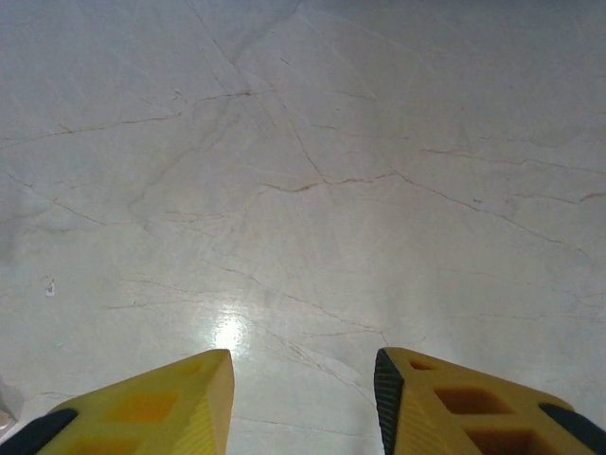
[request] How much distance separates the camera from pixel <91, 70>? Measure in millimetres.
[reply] 185 mm
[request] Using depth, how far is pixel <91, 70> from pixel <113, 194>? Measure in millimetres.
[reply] 63 mm
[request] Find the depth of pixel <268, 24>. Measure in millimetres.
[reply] 174 mm
